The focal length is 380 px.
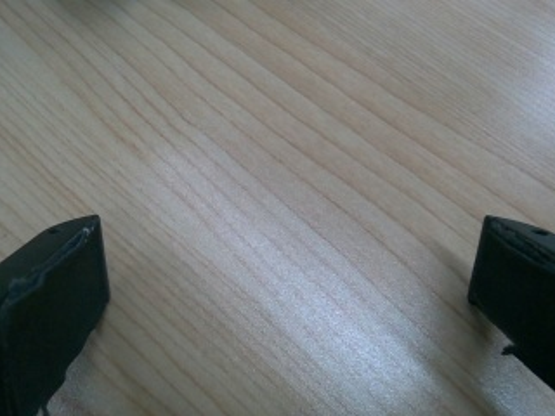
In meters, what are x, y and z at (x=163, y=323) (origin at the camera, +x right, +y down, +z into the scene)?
(-0.029, 0.029, 0.094)

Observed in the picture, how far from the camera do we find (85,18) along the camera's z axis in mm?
142

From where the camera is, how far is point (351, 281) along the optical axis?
101mm

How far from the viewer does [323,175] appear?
4.53 inches

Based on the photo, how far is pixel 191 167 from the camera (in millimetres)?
114

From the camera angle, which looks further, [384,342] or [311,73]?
[311,73]

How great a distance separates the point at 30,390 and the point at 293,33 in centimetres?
13.6

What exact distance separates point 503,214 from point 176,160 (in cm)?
9.8

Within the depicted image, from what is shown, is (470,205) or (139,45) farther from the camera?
(139,45)

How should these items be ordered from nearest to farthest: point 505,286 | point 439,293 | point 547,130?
point 505,286, point 439,293, point 547,130

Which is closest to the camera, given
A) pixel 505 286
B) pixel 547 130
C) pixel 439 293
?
pixel 505 286

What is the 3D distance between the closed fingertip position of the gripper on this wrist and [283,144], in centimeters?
2.7

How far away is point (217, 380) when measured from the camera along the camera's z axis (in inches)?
3.50

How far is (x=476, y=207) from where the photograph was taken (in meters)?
0.113

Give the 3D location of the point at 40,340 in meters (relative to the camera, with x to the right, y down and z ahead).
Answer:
(-0.038, 0.021, 0.058)

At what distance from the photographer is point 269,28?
0.471 ft

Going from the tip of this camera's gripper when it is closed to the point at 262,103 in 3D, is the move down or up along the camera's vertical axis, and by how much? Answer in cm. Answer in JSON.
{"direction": "up", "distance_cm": 4.2}

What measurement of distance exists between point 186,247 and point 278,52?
8.0cm

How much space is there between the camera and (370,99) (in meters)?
0.129

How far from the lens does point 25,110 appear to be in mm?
121

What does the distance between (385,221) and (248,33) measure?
8.7 centimetres

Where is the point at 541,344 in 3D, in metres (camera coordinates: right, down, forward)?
(0.046, 0.024, 0.068)

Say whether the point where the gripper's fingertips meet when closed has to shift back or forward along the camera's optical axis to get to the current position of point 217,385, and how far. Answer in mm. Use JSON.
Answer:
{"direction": "back", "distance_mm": 24}

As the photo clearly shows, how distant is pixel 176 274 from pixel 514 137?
11.3 cm

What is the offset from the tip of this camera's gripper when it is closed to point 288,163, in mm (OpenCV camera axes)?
(2, -20, 4)

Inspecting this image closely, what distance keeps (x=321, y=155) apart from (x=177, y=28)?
77 mm
